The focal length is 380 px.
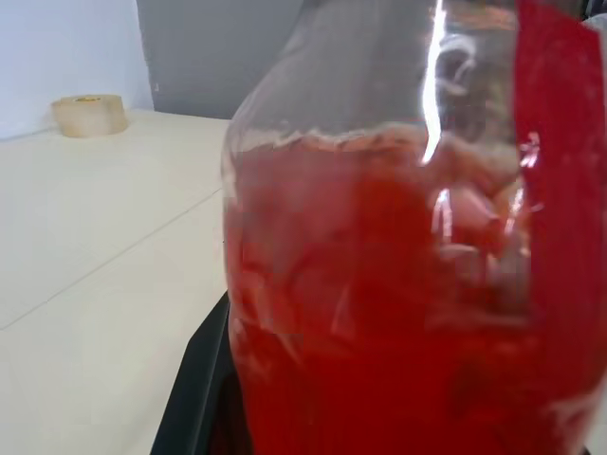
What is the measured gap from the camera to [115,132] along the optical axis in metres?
0.612

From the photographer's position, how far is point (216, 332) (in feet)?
0.237

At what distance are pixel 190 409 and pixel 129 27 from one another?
0.844 m

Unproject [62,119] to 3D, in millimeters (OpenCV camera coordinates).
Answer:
(-371, -169, 569)

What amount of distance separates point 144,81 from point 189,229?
0.573m

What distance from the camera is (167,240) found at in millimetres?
317

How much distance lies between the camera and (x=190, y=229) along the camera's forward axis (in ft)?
1.093

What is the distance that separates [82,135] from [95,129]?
2.2cm

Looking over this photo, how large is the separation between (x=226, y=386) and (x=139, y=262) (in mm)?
251

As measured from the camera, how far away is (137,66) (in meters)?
0.744

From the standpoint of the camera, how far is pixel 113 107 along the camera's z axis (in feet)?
1.986

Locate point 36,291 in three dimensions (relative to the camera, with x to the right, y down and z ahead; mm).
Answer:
(-186, 44, 258)

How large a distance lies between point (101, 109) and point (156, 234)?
37.7 centimetres

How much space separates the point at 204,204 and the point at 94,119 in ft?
1.110

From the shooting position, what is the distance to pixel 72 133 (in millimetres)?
578

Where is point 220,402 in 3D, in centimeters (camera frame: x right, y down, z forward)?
(-1.4, 2.9, 6.2)

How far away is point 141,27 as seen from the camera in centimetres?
73.8

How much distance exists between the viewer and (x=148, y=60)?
29.62 inches

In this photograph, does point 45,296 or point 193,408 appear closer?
point 193,408
